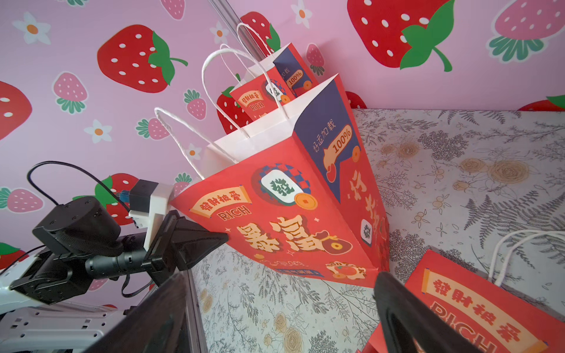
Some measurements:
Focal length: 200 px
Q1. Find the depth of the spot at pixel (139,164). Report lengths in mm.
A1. Roughly 652 millimeters from the viewpoint.

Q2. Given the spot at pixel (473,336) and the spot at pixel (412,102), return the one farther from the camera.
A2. Farther: the spot at pixel (412,102)

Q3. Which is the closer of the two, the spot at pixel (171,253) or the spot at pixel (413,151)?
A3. The spot at pixel (171,253), it seems.

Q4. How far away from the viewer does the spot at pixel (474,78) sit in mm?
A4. Looks like 344 millimeters.

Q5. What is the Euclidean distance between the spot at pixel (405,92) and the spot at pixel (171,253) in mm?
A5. It's about 555 millimeters.

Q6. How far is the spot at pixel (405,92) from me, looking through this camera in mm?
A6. Around 455 millimeters.

